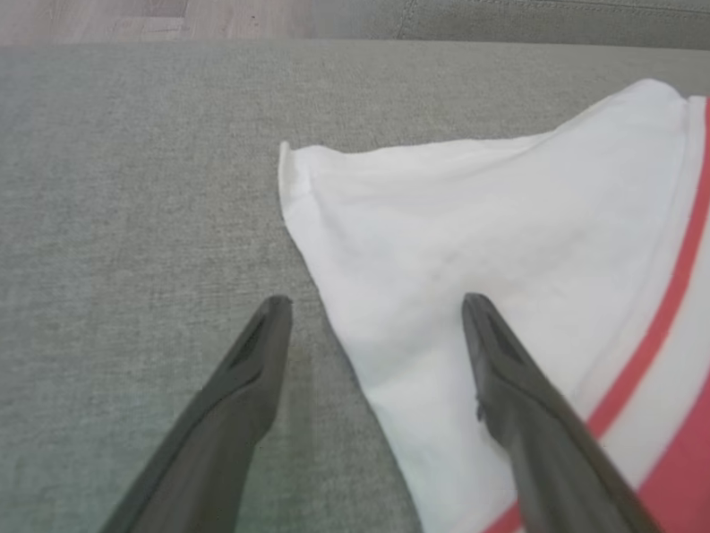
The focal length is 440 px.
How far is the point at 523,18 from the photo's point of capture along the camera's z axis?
0.385 metres

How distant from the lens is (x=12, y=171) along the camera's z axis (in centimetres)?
14.9

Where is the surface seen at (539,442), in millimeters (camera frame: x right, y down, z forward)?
(30, 29, 70)

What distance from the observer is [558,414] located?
0.233 feet

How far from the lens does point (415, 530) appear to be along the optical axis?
93 mm

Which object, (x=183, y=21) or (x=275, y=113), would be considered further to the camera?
(x=183, y=21)

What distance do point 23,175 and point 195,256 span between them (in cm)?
7.1

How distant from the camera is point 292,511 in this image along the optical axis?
0.307 ft

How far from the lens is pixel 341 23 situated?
42.6cm

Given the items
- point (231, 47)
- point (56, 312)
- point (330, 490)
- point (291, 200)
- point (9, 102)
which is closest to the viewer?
point (330, 490)

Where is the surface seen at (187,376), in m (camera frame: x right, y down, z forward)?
(-0.041, 0.027, 0.110)

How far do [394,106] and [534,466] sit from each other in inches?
6.12

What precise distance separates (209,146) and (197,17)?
0.940 metres

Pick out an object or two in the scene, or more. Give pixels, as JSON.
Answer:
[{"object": "sleeve", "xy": [482, 226]}]

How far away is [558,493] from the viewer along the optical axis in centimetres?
6.3

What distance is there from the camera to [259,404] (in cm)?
8.1

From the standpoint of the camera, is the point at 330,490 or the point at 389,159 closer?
the point at 330,490

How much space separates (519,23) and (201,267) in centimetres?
38.9
